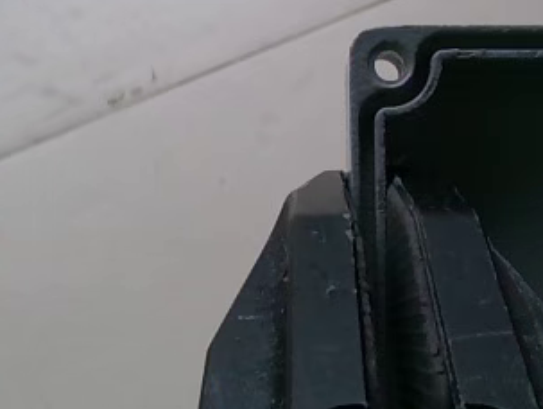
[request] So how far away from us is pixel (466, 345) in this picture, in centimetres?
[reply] It's about 6.4 cm away.
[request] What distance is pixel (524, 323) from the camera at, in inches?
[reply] I'd estimate 2.6 in.
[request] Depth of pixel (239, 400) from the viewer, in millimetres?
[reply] Maybe 62 mm.
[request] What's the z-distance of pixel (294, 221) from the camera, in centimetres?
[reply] Looks like 7.9 cm.
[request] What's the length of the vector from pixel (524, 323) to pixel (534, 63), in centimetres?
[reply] ~3.9 cm
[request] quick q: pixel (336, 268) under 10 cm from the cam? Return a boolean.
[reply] true
